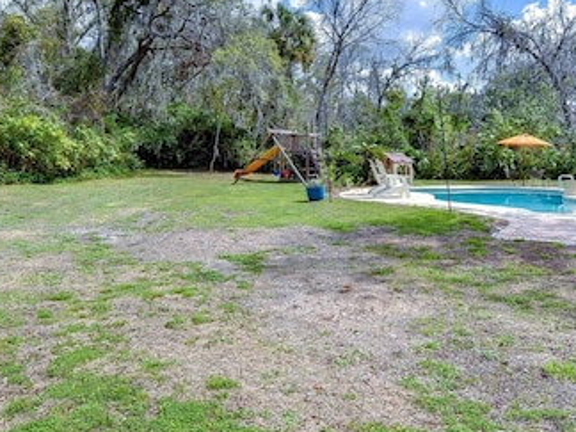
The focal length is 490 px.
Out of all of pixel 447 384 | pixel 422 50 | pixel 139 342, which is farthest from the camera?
pixel 422 50

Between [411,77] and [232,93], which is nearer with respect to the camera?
[232,93]

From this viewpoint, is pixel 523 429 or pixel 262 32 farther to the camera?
pixel 262 32

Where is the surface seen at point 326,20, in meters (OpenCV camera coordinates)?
(1.80, -9.10, 21.90)

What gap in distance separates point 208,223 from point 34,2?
18186 millimetres

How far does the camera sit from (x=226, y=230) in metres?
7.61

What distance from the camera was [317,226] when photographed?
7.88 meters

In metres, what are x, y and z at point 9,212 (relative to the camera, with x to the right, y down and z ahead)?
(-5.12, -0.13, 9.49)

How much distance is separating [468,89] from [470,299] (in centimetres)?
2039

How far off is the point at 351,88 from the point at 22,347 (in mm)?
23842

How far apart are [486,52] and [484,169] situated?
29.4 ft

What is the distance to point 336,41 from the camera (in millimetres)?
22003

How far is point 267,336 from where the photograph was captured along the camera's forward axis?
352 centimetres

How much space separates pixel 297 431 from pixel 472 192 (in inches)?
502

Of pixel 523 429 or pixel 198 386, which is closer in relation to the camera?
pixel 523 429

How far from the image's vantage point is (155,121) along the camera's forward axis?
68.7ft

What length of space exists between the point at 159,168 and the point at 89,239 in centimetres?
1523

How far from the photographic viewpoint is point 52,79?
1972cm

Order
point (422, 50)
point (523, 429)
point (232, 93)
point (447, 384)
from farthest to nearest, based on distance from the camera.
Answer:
point (422, 50)
point (232, 93)
point (447, 384)
point (523, 429)

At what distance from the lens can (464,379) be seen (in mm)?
2821

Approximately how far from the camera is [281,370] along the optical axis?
301 centimetres

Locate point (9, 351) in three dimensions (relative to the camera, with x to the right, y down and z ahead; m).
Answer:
(-1.75, 0.83, 3.36)

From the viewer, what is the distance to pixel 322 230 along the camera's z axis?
7572 mm
